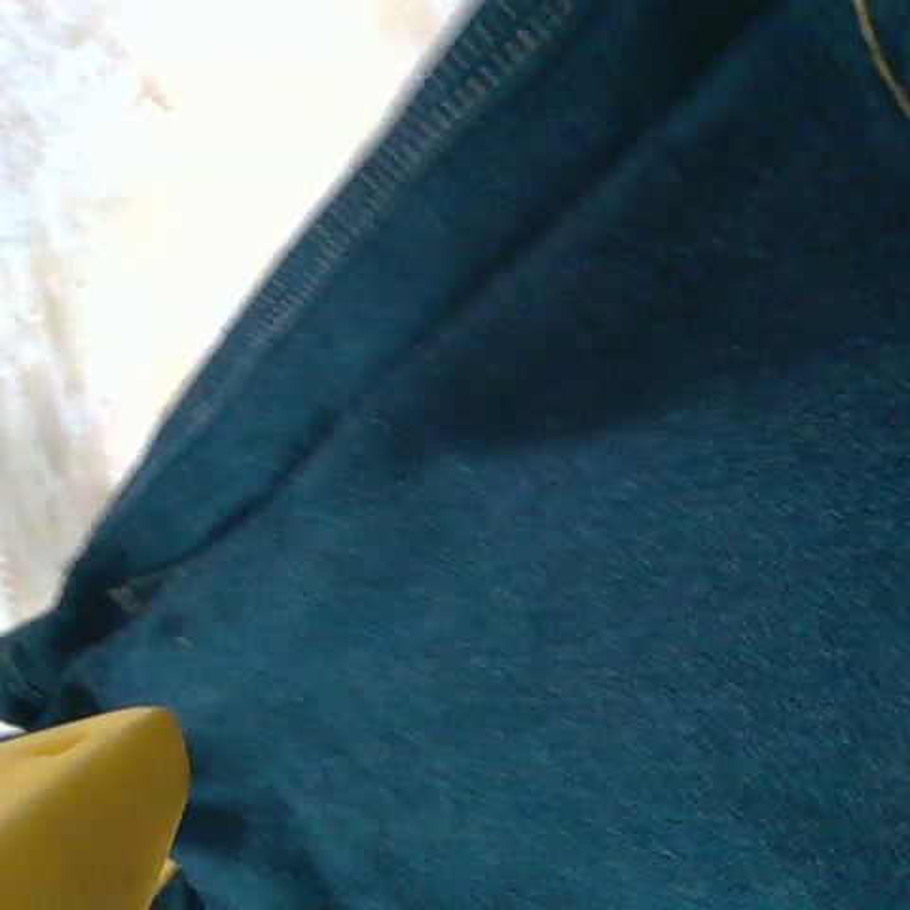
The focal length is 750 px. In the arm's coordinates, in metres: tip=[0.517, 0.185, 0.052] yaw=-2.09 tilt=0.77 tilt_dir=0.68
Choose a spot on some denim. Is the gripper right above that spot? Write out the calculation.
Denim: at (679, 427)
Where the gripper would land: (688, 657)
Error right in the picture ≈ -0.003 m
Error up in the picture ≈ 0.036 m
Picture right, in the arm's axes = (cos(yaw), sin(yaw)) = (cos(-2.09), sin(-2.09)) = (-0.496, -0.868)
Picture up, in the arm's axes = (-sin(yaw), cos(yaw)) = (0.868, -0.496)
Move = error right × picture right + error up × picture up = -0.003 × (-0.496, -0.868) + 0.036 × (0.868, -0.496) = (0.033, -0.015) m
Goal = tip + move = (0.517, 0.185) + (0.033, -0.015) = (0.550, 0.170) m
Distance to move = √(0.033² + (-0.015)²) = 0.036 m
Lined up (within 0.02 m)? 0.036 ≥ 0.02, so no
